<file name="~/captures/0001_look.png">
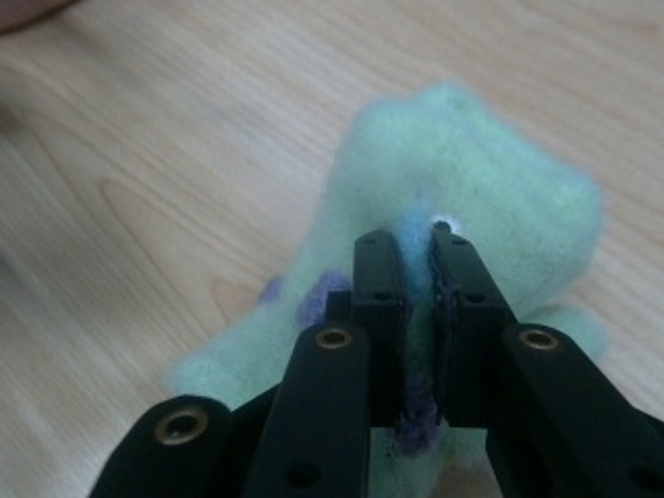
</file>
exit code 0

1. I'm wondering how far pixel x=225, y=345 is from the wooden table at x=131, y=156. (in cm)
I'd say 8.9 cm.
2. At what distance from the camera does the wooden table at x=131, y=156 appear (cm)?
Maybe 17.1 cm.
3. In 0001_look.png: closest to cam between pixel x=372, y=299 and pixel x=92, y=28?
Pixel x=372, y=299 is the nearer one.
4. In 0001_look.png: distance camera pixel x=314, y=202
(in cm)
About 16.2 cm from the camera.
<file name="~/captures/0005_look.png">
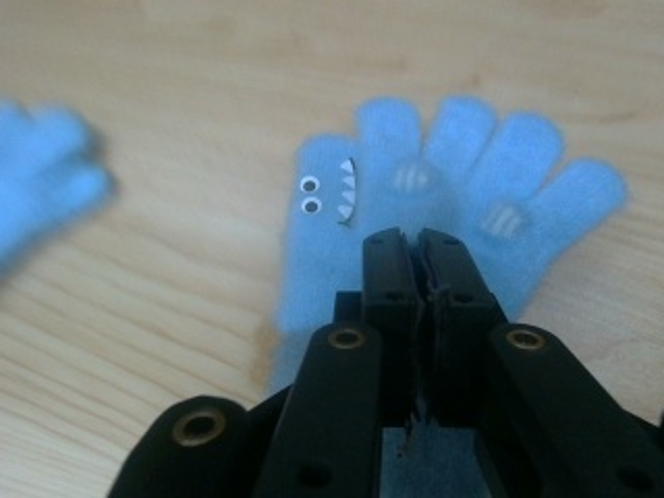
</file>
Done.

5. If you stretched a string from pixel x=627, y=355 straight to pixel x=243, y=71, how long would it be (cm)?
Around 18.5 cm.
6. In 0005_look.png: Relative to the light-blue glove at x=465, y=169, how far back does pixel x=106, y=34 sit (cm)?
My estimate is 5.2 cm.
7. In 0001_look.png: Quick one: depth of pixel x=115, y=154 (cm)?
The depth is 17.2 cm.
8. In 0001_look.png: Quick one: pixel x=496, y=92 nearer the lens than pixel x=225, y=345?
No.
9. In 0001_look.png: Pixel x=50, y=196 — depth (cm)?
Depth: 16.4 cm.
